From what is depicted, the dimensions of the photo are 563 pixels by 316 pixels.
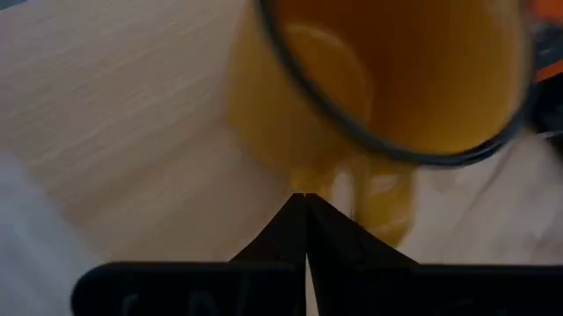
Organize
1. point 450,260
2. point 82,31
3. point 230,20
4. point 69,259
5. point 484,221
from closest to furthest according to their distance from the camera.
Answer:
point 69,259 → point 82,31 → point 230,20 → point 450,260 → point 484,221

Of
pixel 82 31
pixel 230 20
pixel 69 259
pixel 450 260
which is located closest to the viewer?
pixel 69 259

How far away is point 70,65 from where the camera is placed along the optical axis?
0.862 ft

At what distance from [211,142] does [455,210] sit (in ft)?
1.132

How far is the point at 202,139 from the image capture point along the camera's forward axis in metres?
0.294

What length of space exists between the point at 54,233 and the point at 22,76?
0.141 meters

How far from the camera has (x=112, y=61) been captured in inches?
10.85

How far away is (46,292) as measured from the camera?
0.761 feet

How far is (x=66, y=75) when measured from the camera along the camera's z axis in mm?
260

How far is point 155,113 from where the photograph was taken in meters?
0.282

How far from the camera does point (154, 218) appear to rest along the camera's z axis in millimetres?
268

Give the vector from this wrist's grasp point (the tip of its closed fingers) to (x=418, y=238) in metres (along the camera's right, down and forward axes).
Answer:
(0.165, 0.082, 0.259)

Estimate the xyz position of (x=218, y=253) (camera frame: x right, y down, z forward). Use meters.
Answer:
(-0.063, 0.090, 0.276)

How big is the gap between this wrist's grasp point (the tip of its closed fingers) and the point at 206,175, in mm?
200

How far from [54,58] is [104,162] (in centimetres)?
10.6

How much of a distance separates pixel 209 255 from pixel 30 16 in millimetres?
277

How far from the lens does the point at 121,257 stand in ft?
0.834

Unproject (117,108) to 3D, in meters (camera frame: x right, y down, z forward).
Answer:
(-0.159, -0.051, 0.271)

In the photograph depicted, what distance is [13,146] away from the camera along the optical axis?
239mm

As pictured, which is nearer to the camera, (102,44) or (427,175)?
(102,44)

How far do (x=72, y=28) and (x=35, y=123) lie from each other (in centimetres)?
9.8

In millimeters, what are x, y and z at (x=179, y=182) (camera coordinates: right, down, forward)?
(-102, 21, 281)

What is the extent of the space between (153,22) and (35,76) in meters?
0.119

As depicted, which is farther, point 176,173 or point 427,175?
point 427,175

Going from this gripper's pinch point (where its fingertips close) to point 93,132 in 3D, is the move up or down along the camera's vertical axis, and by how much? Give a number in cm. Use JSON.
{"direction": "up", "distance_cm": 4.6}

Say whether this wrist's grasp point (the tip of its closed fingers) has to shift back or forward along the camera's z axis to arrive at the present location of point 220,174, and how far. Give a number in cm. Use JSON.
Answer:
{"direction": "forward", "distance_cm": 18.3}

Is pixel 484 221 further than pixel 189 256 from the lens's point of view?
Yes
